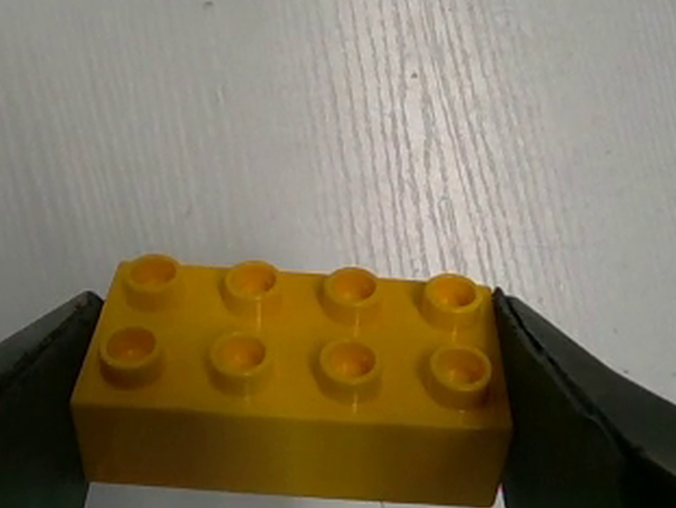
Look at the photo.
Estimate depth: the point at 661,124.
A. 29.2 centimeters
B. 62.8 centimeters
=> A. 29.2 centimeters
Estimate how far the point at 396,229 lies from the point at 53,235 in the physical scene.
A. 3.0 centimeters
B. 21.4 centimeters
C. 11.1 centimeters
D. 5.8 centimeters
=> C. 11.1 centimeters
Looking at this photo, what's the depth of the point at 644,107?
A. 16.8 centimeters
B. 9.6 centimeters
C. 29.1 centimeters
=> C. 29.1 centimeters
Not the pixel distance, the real one: how far is the point at 383,33 from the point at 644,107?
A. 9.4 centimeters
B. 4.6 centimeters
=> A. 9.4 centimeters
Any idea how far the point at 81,105 is from the point at 661,124?
A. 40.9 centimeters
B. 19.6 centimeters
=> B. 19.6 centimeters
